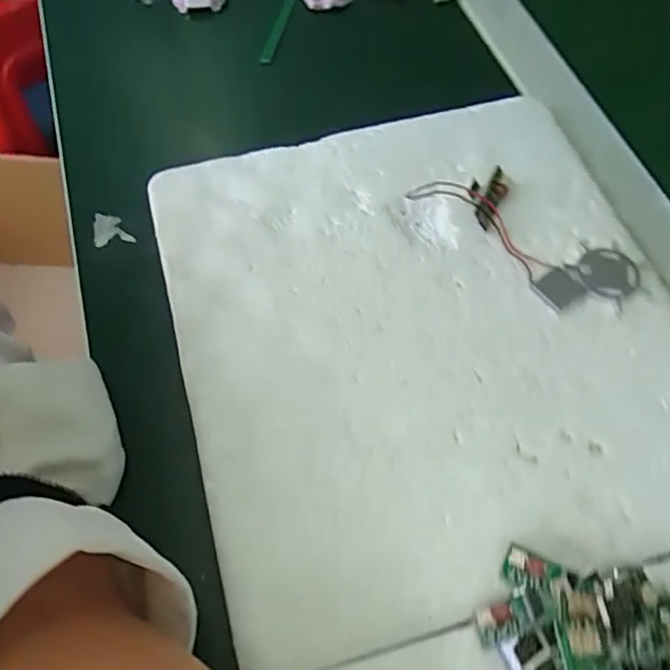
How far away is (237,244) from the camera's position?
31.9cm

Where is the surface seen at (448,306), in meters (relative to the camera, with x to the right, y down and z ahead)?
(0.058, -0.014, 0.299)

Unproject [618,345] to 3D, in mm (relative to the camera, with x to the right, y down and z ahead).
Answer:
(138, 5, 288)

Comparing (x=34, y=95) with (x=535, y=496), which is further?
(x=34, y=95)

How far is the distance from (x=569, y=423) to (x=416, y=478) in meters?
0.076

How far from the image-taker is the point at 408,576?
0.241m

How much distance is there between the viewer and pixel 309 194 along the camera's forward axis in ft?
1.084

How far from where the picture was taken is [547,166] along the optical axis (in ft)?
1.135

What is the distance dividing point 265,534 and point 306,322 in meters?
0.104

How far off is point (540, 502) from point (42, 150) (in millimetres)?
935

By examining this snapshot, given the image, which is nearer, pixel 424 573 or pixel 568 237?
pixel 424 573

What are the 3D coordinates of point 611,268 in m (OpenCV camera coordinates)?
(0.143, -0.034, 0.304)

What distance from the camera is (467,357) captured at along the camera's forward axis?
11.24 inches

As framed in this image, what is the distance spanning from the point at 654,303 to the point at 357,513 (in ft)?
0.610

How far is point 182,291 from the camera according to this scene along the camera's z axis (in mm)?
310

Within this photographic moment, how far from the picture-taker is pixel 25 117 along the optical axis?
898mm

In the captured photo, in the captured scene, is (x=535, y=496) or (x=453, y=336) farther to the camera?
(x=453, y=336)

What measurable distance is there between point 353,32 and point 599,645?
1.387 ft

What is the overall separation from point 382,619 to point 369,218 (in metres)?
0.202

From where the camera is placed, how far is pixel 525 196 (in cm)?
33.4

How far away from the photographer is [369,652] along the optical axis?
23.0cm

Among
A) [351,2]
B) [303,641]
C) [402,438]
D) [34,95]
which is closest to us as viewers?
[303,641]

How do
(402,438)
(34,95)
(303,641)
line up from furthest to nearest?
1. (34,95)
2. (402,438)
3. (303,641)
